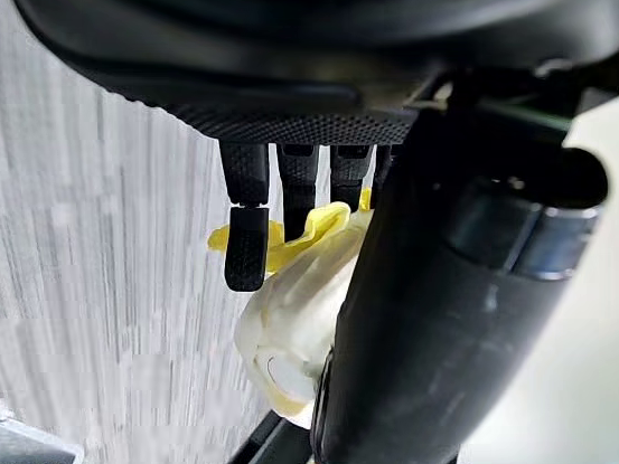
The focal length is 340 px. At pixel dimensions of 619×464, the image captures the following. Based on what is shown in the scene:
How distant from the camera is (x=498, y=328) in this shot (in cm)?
5.2

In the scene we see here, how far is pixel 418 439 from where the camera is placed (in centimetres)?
6.7

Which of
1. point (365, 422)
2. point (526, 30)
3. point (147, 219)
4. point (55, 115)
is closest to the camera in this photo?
point (526, 30)

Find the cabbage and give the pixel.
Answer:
(291, 309)

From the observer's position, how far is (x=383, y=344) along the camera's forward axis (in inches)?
2.38

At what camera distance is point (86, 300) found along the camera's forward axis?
93.0 cm

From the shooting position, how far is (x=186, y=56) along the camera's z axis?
0.052m

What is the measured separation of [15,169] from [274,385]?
0.798 m

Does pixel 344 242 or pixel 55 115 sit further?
pixel 55 115

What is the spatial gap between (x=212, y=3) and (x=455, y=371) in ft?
0.217

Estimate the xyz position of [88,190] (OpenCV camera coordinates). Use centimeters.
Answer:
(-50.5, -9.4, 82.0)

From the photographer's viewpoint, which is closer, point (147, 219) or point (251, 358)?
point (251, 358)

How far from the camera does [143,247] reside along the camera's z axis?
1034 mm

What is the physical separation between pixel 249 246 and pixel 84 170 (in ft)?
2.677

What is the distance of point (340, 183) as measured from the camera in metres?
0.150

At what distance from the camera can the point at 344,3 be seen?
42 mm

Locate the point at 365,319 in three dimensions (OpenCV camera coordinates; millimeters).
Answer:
(11, 17, 63)
